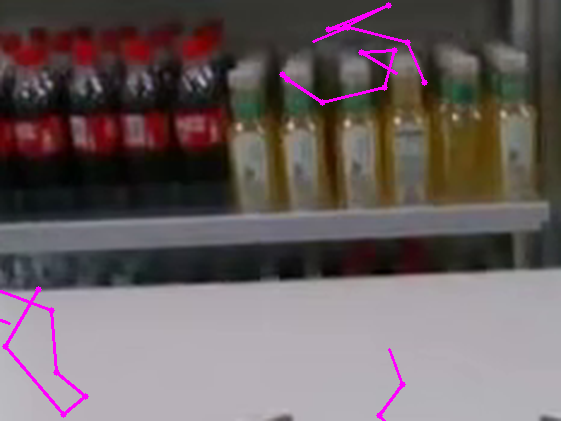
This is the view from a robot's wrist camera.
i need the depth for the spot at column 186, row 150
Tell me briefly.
109.8 cm.
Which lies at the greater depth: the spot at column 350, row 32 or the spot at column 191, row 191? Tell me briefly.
The spot at column 350, row 32, I'd say.
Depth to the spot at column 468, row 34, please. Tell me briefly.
Close to 136.4 cm.
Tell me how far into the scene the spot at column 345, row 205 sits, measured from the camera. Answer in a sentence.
The spot at column 345, row 205 sits about 110.3 cm away.
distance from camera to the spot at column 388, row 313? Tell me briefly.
Maybe 54.4 cm.
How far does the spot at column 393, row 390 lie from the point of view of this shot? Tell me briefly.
About 44.0 cm from the camera.
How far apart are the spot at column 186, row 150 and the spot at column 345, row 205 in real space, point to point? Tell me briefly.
Best guess: 22.8 cm.
